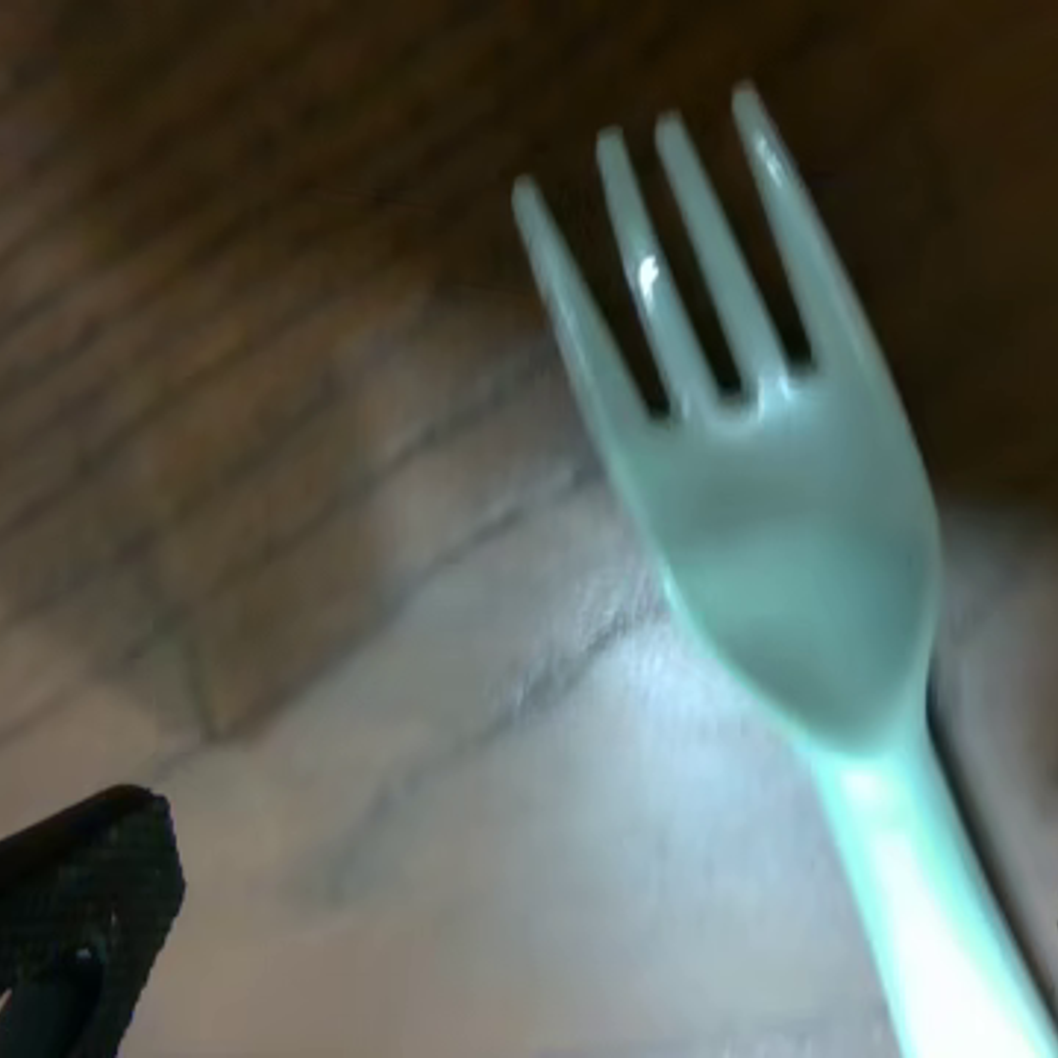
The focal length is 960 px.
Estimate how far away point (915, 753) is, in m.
0.097
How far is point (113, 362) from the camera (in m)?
0.085
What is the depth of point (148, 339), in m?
0.084
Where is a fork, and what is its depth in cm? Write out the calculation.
Location: (771, 483)
Opposite edges: (706, 645), (937, 549)
Apparent span = √((937 − 706)² + (645 − 549)²) = 250 px
Actual span ≈ 2.3 cm
Depth = focal length × actual span ÷ apparent span = 960 × 2.3 ÷ 250 = 8.8 cm
